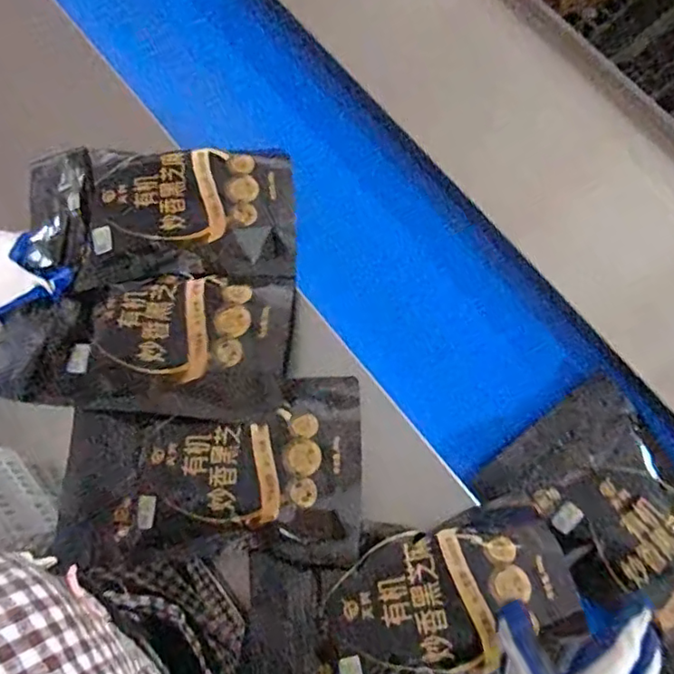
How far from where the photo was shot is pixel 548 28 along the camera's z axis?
0.663 metres

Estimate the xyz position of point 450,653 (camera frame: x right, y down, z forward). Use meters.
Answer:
(0.084, 0.234, 0.440)

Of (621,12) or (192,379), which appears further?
(621,12)

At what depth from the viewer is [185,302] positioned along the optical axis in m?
0.521

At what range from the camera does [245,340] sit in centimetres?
53.2

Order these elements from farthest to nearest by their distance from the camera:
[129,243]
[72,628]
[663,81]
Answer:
[663,81]
[129,243]
[72,628]

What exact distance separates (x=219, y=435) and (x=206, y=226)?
0.634 ft

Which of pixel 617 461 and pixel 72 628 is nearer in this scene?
pixel 72 628

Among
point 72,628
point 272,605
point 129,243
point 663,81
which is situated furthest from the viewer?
point 663,81

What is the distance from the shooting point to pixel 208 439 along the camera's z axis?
0.505 m

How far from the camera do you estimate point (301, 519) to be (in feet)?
1.651

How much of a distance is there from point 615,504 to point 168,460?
390mm

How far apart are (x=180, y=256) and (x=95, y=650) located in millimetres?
369

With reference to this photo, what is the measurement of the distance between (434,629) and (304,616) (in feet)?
0.340

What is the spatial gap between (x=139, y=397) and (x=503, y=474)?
339mm

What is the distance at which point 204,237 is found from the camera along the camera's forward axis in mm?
553

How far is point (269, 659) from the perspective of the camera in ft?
1.554

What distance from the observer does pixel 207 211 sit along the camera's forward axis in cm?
55.7

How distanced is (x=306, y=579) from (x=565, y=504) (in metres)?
0.240

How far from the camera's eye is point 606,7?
58.16 inches

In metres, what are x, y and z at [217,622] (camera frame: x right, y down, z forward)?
(-0.099, 0.238, 0.495)

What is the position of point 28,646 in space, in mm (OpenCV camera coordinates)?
(-116, 117, 224)

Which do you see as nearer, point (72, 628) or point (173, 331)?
point (72, 628)
